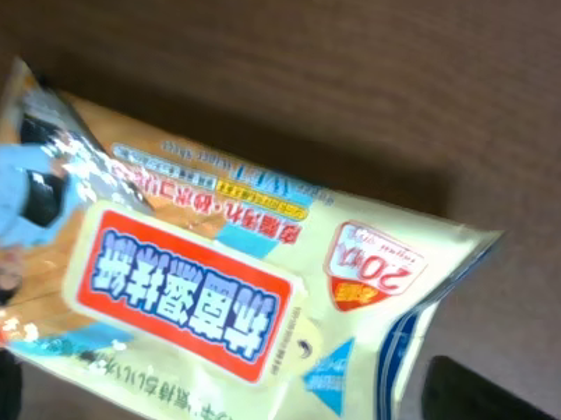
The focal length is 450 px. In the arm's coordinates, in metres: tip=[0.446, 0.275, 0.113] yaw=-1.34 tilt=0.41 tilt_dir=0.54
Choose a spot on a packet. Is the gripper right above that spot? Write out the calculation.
Packet: pixel (215, 289)
Where the gripper would land: (247, 291)
Error right in the image ≈ -0.012 m
Error up in the image ≈ 0.000 m
Image right, in the arm's axes = (cos(yaw), sin(yaw)) = (cos(-1.34), sin(-1.34)) = (0.229, -0.973)
Image up, in the arm's axes = (-sin(yaw), cos(yaw)) = (0.973, 0.229)
Move = error right × image right + error up × image up = -0.012 × (0.229, -0.973) + 0.000 × (0.973, 0.229) = (-0.003, 0.012) m
New position = tip + move = (0.446, 0.275) + (-0.003, 0.012) = (0.443, 0.287) m
Length of the move = √((-0.003)² + 0.012²) = 0.012 m
Lined up (within 0.02 m)? 0.012 < 0.02, so yes
